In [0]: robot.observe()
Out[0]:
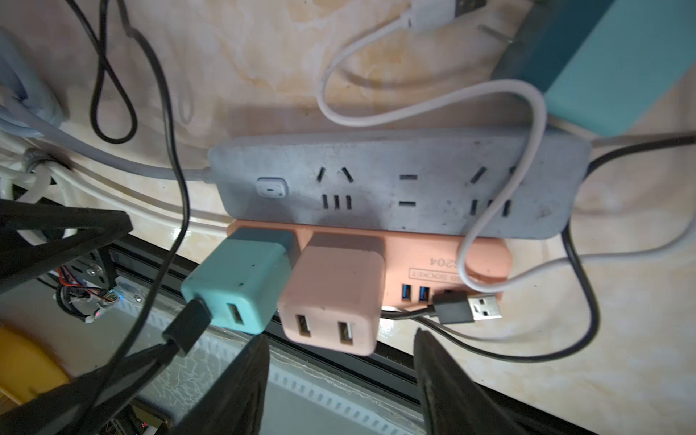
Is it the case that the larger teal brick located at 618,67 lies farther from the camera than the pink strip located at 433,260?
no
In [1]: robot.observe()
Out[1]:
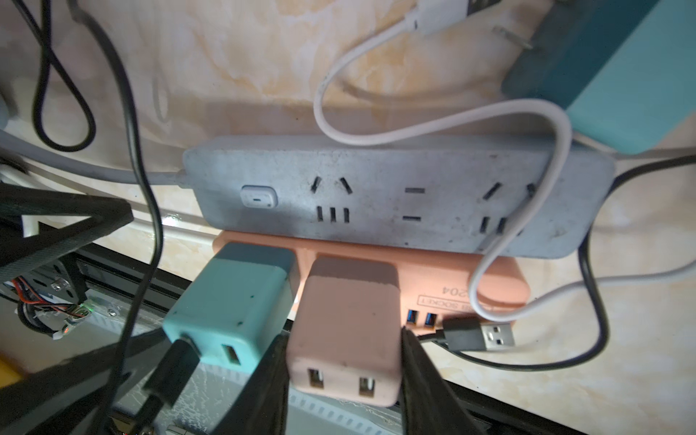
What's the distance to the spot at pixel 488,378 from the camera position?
~191 mm
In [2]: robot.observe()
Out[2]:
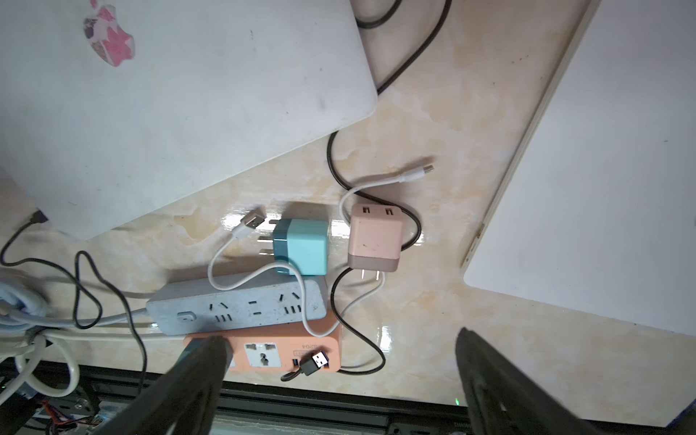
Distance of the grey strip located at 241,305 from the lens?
~230 mm
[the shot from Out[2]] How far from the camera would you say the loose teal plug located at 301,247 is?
~202 mm
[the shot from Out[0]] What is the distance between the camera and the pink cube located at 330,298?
~99 mm
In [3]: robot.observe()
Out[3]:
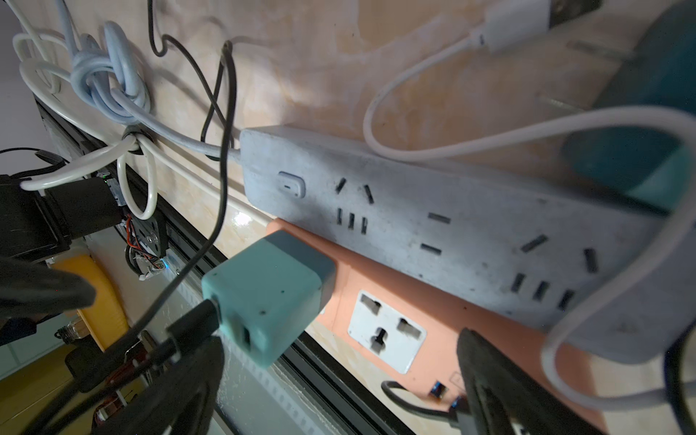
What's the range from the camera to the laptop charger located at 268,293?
~100 mm
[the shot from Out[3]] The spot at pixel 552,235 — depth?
~75 mm
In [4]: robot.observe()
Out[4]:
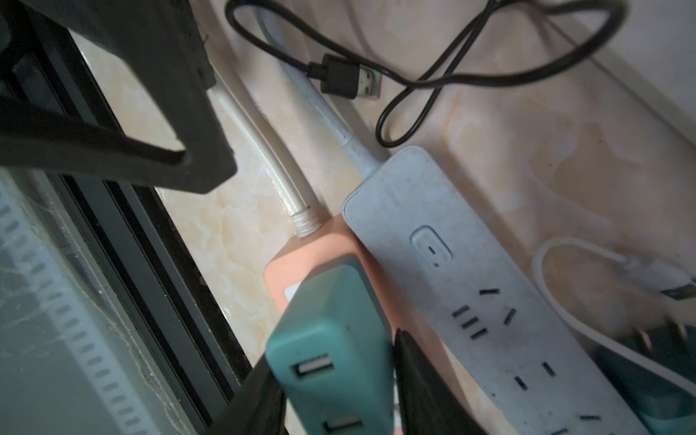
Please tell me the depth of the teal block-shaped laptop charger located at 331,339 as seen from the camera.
~67 mm
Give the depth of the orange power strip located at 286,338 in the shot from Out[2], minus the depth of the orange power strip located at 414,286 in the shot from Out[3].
127 mm
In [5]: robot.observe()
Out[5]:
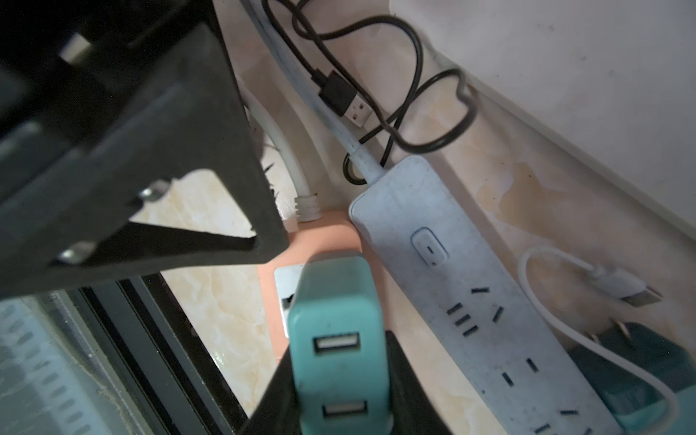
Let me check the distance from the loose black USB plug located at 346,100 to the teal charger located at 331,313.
~104 mm
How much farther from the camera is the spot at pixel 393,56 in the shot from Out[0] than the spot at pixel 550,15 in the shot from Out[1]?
31 mm
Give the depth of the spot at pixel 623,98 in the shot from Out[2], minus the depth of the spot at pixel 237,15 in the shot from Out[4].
37 mm
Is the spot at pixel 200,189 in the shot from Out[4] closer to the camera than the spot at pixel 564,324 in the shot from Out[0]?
yes
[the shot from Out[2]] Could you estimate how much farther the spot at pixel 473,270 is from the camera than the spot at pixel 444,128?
~35 mm
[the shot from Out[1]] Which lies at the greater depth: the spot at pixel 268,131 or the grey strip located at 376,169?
the spot at pixel 268,131
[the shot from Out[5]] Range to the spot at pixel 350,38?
~134 mm
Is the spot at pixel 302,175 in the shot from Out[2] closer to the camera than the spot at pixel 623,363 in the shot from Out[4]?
no
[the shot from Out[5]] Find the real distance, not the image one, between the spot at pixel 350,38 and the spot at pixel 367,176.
~73 mm
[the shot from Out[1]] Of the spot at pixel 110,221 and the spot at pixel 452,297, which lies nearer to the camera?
the spot at pixel 452,297
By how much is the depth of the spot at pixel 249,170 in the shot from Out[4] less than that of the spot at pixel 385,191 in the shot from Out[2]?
66 mm
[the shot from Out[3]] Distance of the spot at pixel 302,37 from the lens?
~126 mm
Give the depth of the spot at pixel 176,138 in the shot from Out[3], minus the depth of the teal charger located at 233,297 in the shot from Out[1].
66 mm
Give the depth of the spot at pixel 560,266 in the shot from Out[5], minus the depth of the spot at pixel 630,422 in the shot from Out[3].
33 mm
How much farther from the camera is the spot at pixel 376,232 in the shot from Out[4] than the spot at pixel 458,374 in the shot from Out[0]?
37 mm
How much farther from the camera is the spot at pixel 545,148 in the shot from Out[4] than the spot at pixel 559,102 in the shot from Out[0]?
26 mm
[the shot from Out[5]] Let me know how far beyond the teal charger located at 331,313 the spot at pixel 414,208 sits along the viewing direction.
~47 mm
